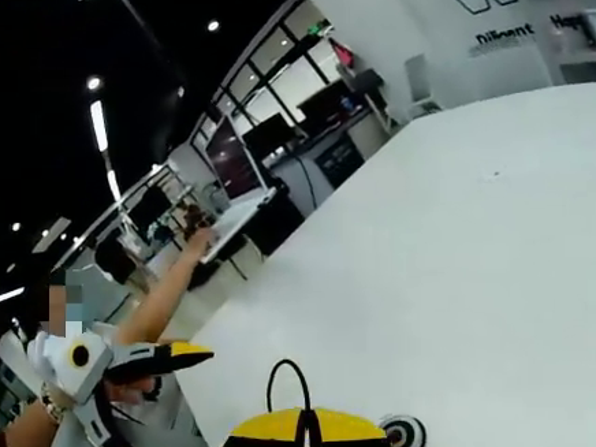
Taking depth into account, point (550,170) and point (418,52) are 1.80 m apart.
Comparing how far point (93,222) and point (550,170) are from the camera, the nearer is point (550,170).
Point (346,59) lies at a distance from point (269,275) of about 2.20 m.
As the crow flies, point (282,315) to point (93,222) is 5.12 m.
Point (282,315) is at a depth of 0.44 m.
